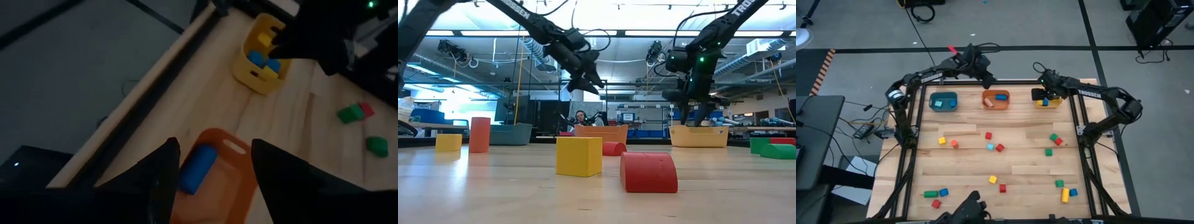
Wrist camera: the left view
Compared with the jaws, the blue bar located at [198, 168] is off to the left.
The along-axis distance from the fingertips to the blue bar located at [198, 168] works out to 0.119 meters.
